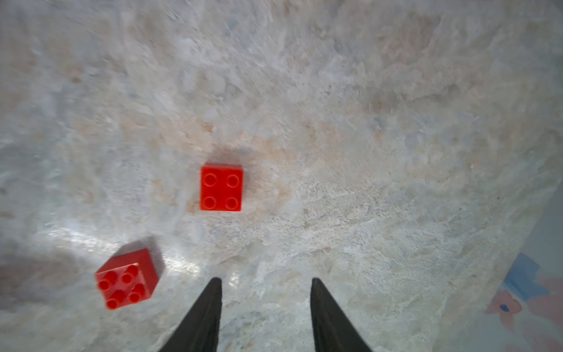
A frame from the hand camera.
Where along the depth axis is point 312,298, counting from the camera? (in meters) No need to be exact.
About 0.09 m.

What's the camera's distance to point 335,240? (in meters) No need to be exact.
About 0.20 m.

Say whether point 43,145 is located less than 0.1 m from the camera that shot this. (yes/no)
No.

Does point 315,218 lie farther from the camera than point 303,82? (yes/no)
Yes.

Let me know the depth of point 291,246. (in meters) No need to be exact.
About 0.19 m.

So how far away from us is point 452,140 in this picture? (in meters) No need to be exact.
About 0.20 m.

